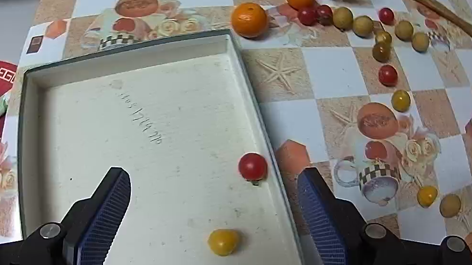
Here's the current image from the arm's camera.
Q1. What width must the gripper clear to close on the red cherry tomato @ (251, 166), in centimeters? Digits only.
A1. 2.7

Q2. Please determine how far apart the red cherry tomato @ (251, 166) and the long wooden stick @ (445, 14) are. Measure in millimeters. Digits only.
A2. 402

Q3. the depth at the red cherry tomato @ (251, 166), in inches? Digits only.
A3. 9.0

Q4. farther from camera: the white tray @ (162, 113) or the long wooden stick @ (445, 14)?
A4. long wooden stick

